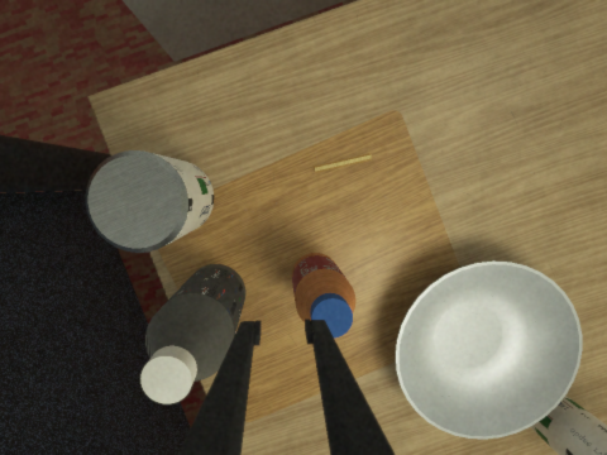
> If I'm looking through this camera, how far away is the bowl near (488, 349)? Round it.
15 in
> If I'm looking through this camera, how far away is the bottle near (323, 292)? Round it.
11 in
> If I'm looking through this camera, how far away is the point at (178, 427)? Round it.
39 in
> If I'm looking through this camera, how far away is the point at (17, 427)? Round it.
20 in
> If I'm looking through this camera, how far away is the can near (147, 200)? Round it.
10 in
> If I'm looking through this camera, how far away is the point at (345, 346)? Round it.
15 in
